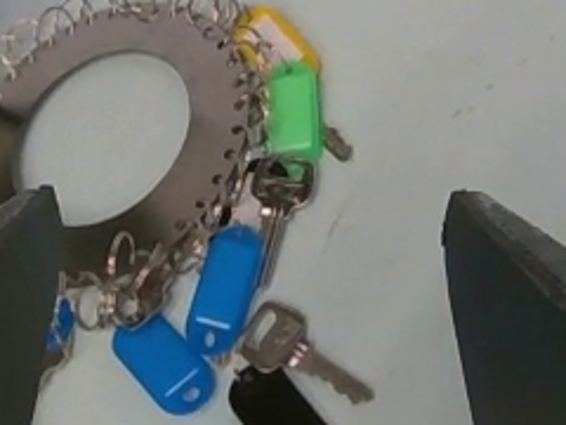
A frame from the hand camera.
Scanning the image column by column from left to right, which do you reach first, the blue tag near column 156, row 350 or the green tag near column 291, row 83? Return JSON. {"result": "the blue tag"}
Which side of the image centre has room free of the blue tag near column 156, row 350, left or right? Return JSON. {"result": "right"}
